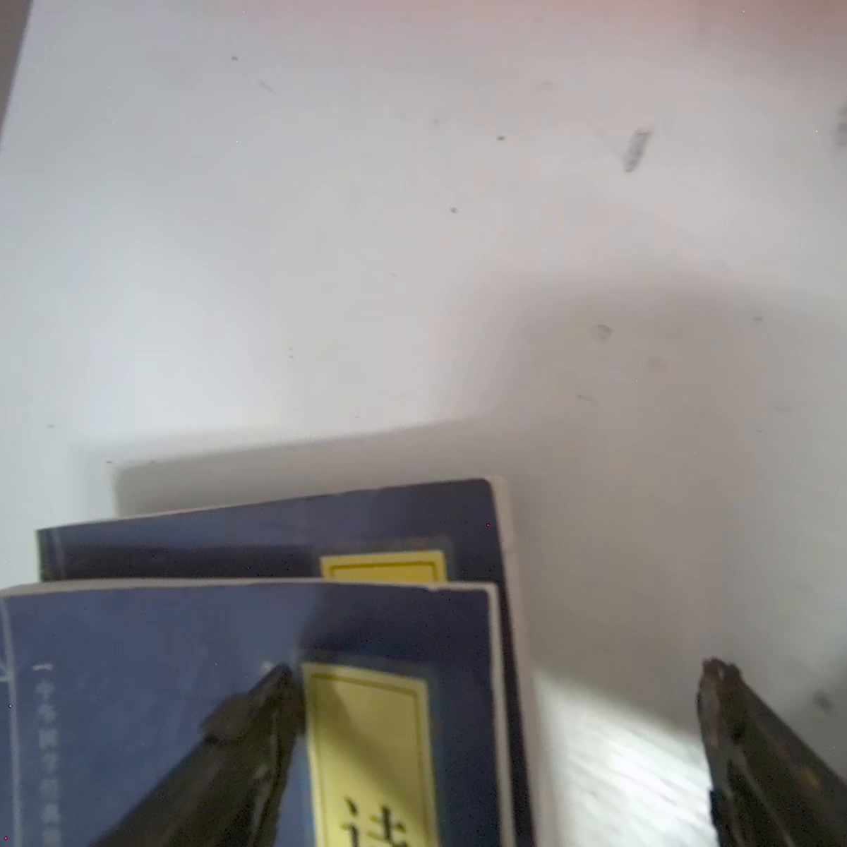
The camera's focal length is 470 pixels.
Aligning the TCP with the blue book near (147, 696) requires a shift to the left.
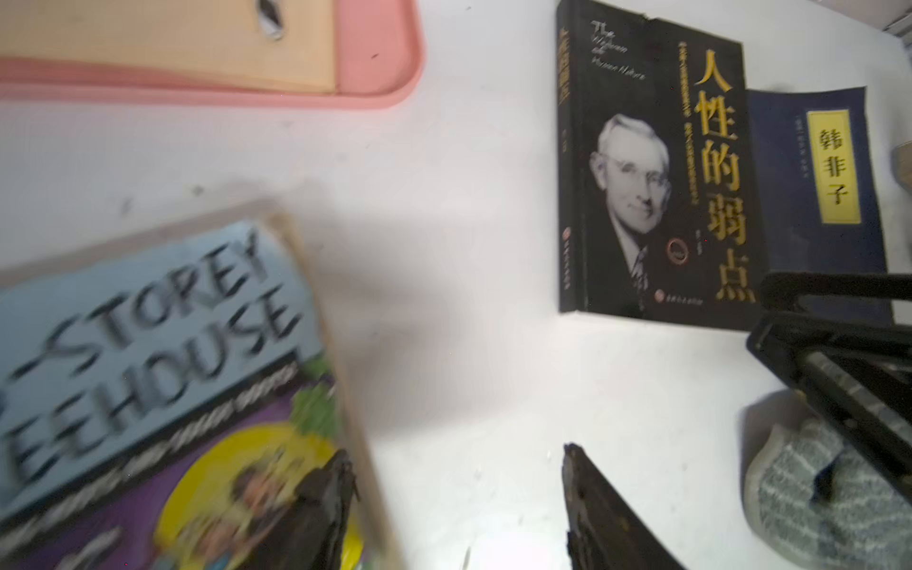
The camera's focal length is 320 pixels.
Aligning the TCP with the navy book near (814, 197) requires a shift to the right.
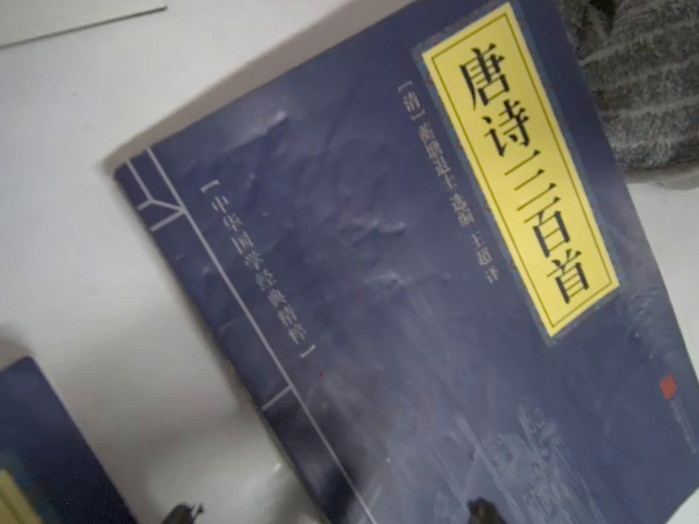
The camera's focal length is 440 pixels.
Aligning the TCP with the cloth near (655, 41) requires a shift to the right.
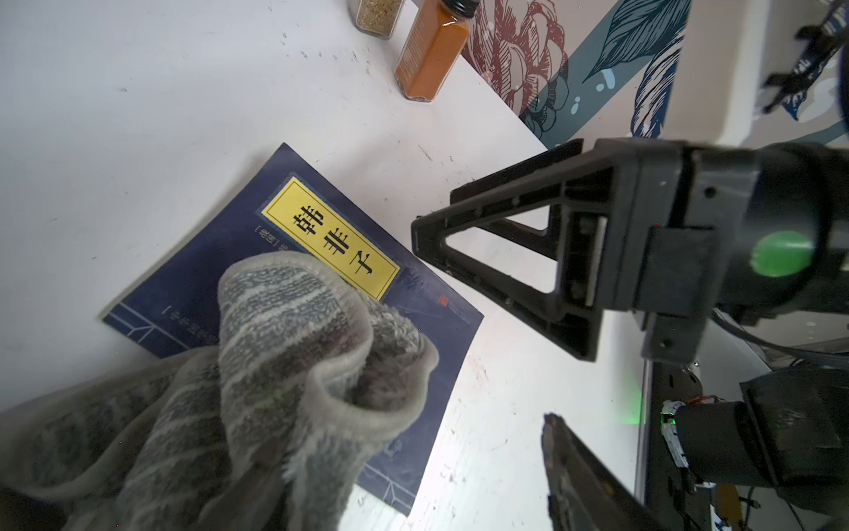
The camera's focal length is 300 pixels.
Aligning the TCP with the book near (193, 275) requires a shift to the left.
